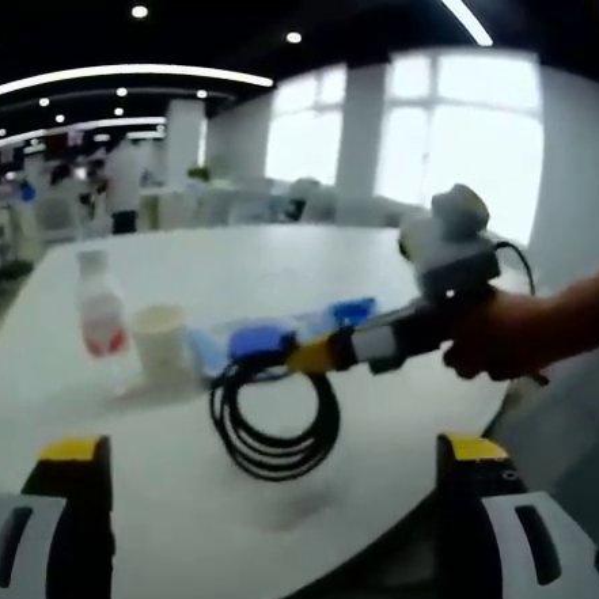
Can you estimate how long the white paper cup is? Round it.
9 centimeters.
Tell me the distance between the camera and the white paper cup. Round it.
30 centimeters.
